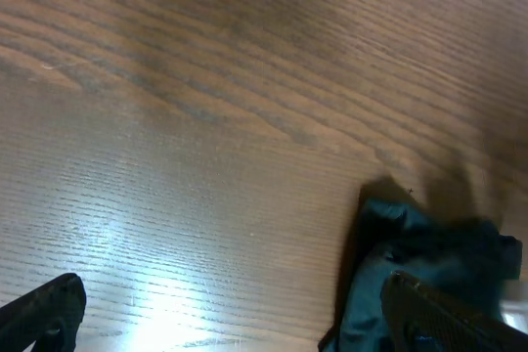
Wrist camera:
How far should the end effector advance along its axis to be level with the garment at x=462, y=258?
Approximately 14.0 centimetres.
L/R offset to the garment from the tips?
Should be 19.6 centimetres right.
